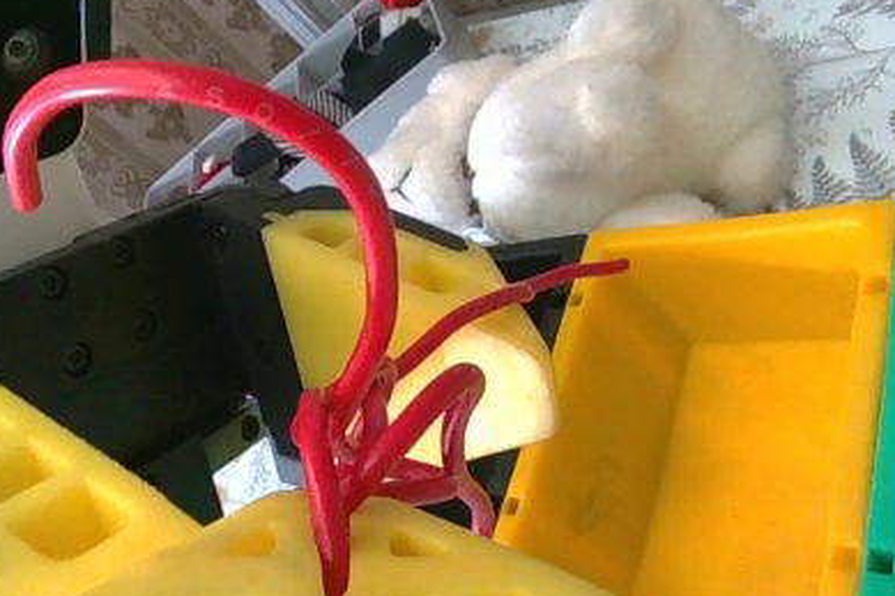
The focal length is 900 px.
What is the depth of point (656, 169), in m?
0.408
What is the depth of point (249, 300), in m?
0.181
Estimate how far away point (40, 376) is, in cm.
15.7
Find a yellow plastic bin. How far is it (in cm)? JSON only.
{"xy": [700, 482], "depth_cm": 36.2}
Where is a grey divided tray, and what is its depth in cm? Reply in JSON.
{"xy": [318, 67], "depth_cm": 72.6}
